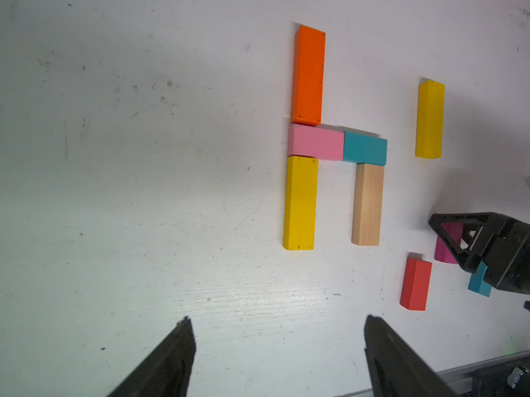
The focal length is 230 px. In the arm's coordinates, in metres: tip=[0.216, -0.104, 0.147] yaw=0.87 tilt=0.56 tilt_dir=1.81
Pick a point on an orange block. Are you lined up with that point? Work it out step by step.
Orange block: at (311, 38)
Spot straight below the gripper: (236, 251)
Offset right in the image ≈ 0.074 m
Offset up in the image ≈ 0.200 m
Image right, in the arm's axes = (cos(yaw), sin(yaw)) = (cos(0.87), sin(0.87)) = (0.645, 0.764)
Image up, in the arm's axes = (-sin(yaw), cos(yaw)) = (-0.764, 0.645)
Move = offset right × image right + offset up × image up = 0.074 × (0.645, 0.764) + 0.200 × (-0.764, 0.645) = (-0.105, 0.186) m
Goal = tip + move = (0.216, -0.104) + (-0.105, 0.186) = (0.111, 0.082) m
Length of the move = √((-0.105)² + 0.186²) = 0.214 m
Lined up (within 0.02 m)? 0.214 ≥ 0.02, so no
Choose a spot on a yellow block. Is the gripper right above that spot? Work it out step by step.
Yellow block: at (301, 165)
Spot straight below the gripper: (236, 251)
Offset right in the image ≈ 0.063 m
Offset up in the image ≈ 0.079 m
Image right, in the arm's axes = (cos(yaw), sin(yaw)) = (cos(0.87), sin(0.87)) = (0.645, 0.764)
Image up, in the arm's axes = (-sin(yaw), cos(yaw)) = (-0.764, 0.645)
Move = offset right × image right + offset up × image up = 0.063 × (0.645, 0.764) + 0.079 × (-0.764, 0.645) = (-0.020, 0.099) m
Goal = tip + move = (0.216, -0.104) + (-0.020, 0.099) = (0.196, -0.005) m
Length of the move = √((-0.020)² + 0.099²) = 0.101 m
Lined up (within 0.02 m)? 0.101 ≥ 0.02, so no
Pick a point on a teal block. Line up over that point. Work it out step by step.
Teal block: at (365, 150)
Spot straight below the gripper: (236, 251)
Offset right in the image ≈ 0.140 m
Offset up in the image ≈ 0.099 m
Image right, in the arm's axes = (cos(yaw), sin(yaw)) = (cos(0.87), sin(0.87)) = (0.645, 0.764)
Image up, in the arm's axes = (-sin(yaw), cos(yaw)) = (-0.764, 0.645)
Move = offset right × image right + offset up × image up = 0.140 × (0.645, 0.764) + 0.099 × (-0.764, 0.645) = (0.015, 0.171) m
Goal = tip + move = (0.216, -0.104) + (0.015, 0.171) = (0.231, 0.067) m
Length of the move = √(0.015² + 0.171²) = 0.172 m
Lined up already (within 0.02 m)? 0.172 ≥ 0.02, so no
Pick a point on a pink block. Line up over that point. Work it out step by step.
Pink block: at (317, 143)
Spot straight below the gripper: (236, 251)
Offset right in the image ≈ 0.080 m
Offset up in the image ≈ 0.102 m
Image right, in the arm's axes = (cos(yaw), sin(yaw)) = (cos(0.87), sin(0.87)) = (0.645, 0.764)
Image up, in the arm's axes = (-sin(yaw), cos(yaw)) = (-0.764, 0.645)
Move = offset right × image right + offset up × image up = 0.080 × (0.645, 0.764) + 0.102 × (-0.764, 0.645) = (-0.026, 0.127) m
Goal = tip + move = (0.216, -0.104) + (-0.026, 0.127) = (0.190, 0.023) m
Length of the move = √((-0.026)² + 0.127²) = 0.130 m
Lined up already (within 0.02 m)? 0.130 ≥ 0.02, so no
